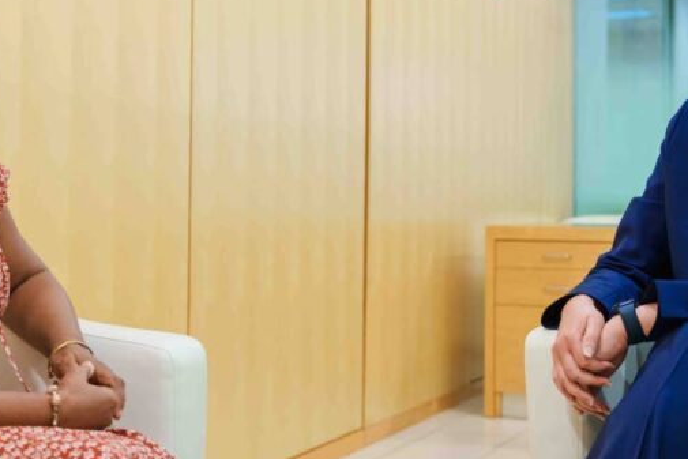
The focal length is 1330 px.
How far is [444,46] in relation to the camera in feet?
19.2

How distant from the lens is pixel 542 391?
2.36m

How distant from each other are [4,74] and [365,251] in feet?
7.44

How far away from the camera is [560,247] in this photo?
5878mm

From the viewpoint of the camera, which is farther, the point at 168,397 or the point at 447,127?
the point at 447,127

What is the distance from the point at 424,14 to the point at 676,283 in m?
3.49

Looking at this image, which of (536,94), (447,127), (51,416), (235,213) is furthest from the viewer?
(536,94)

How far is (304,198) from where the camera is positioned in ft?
14.7

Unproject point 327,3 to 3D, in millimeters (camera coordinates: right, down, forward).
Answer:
(-58, -795, 4633)

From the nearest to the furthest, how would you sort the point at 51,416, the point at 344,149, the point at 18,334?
1. the point at 51,416
2. the point at 18,334
3. the point at 344,149

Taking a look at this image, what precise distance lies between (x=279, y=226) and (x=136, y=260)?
0.89 metres

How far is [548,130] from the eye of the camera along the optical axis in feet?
25.5

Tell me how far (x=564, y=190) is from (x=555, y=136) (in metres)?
0.39

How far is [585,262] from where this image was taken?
586 cm

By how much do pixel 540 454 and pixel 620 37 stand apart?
20.7 ft

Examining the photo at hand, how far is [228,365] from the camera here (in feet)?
13.2

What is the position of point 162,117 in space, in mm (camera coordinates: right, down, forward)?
(-491, -303, 3592)

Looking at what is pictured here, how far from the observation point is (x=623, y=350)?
2.33 metres

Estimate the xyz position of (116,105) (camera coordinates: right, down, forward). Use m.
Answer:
(-0.58, -0.32, 3.38)

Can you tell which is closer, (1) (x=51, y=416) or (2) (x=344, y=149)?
(1) (x=51, y=416)

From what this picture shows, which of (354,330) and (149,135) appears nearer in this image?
(149,135)

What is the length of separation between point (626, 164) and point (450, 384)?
273 centimetres

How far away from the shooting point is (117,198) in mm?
3406
